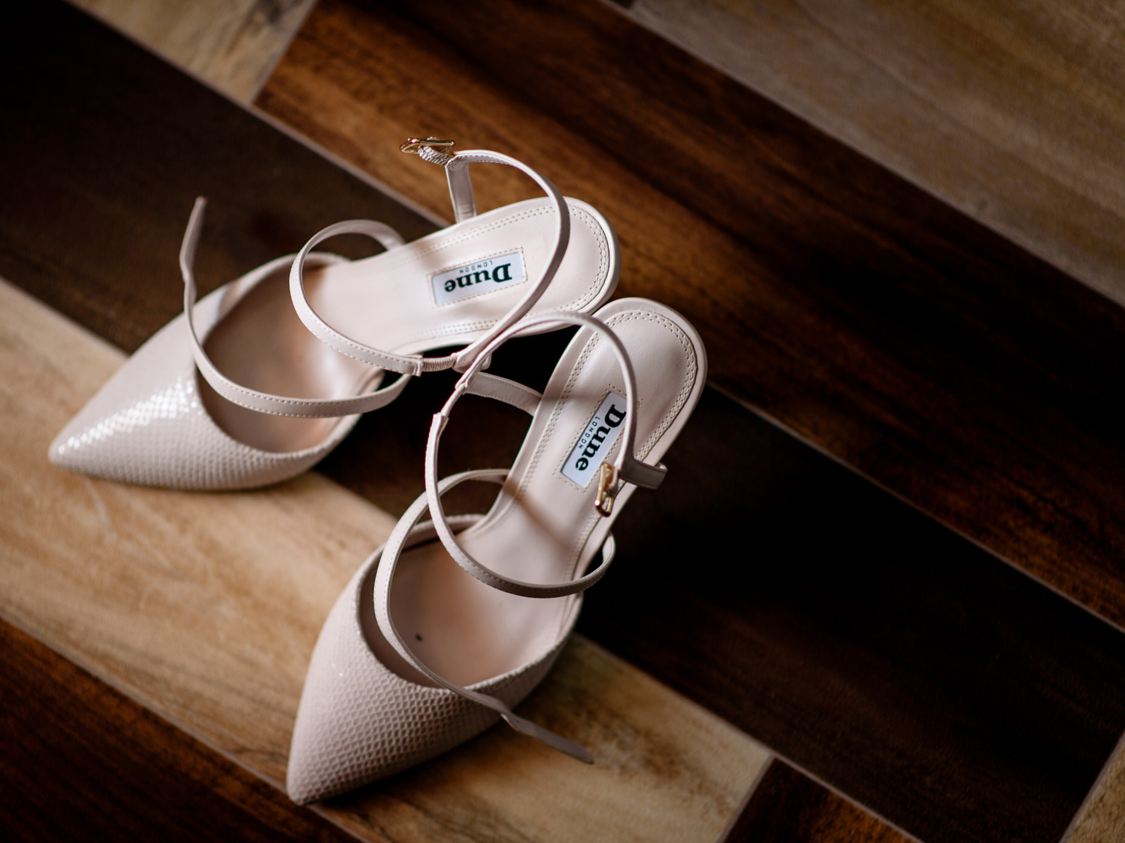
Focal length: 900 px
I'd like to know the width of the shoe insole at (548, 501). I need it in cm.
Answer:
7cm
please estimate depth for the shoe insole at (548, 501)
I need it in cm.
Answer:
34cm
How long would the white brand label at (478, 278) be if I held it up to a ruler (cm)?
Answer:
4cm
